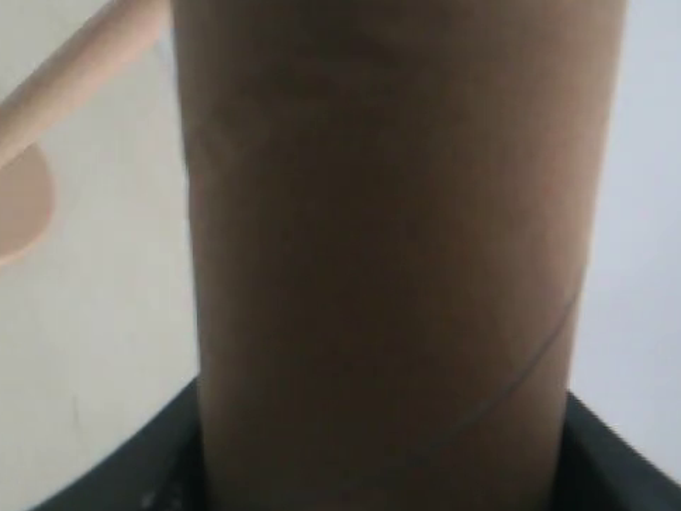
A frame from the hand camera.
A string stretched from pixel (622,490) to pixel (432,225) would measure 4.0 cm.
Comparing pixel (64,279) and pixel (259,475), the smaller distance from the camera belongs to pixel (259,475).
Between pixel (16,209) and pixel (432,225), the more distant from the lens is pixel (16,209).
Looking through the camera, pixel (622,490) is about 8.0 cm away.
Between pixel (78,269) and pixel (412,337), the one that lies farther from the camera is pixel (78,269).
